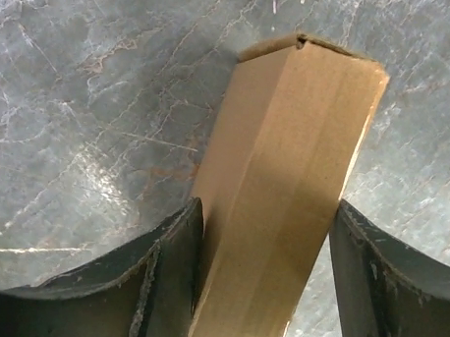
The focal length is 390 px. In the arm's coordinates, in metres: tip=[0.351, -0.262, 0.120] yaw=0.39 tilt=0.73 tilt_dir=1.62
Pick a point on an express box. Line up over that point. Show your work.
Express box: pixel (285, 178)
Spot straight below the gripper: (264, 208)
Offset right in the image: about 0.000 m
Offset up in the image: about 0.017 m
Image right, in the arm's axes = (cos(yaw), sin(yaw)) = (cos(0.39), sin(0.39)) = (0.925, 0.380)
Image up, in the arm's axes = (-sin(yaw), cos(yaw)) = (-0.380, 0.925)
Move = offset right * image right + offset up * image up = 0.000 * (0.925, 0.380) + 0.017 * (-0.380, 0.925) = (-0.006, 0.016) m
New position = tip + move = (0.351, -0.262) + (-0.006, 0.016) = (0.345, -0.246) m
Length of the move = sqrt((-0.006)^2 + 0.016^2) = 0.017 m
Lined up to begin with (within 0.02 m)? 0.017 < 0.02, so yes
